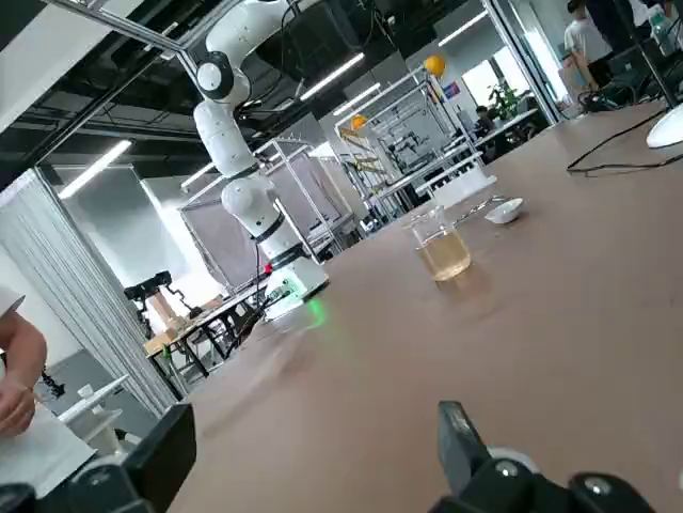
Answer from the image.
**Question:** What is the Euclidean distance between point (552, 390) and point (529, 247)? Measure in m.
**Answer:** Just about 0.313 m.

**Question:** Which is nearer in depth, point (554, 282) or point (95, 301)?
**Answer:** Point (554, 282) sits closer.

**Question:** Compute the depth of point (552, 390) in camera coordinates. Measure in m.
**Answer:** That's 0.280 m.

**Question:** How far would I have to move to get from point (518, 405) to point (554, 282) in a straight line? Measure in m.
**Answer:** Roughly 0.185 m.

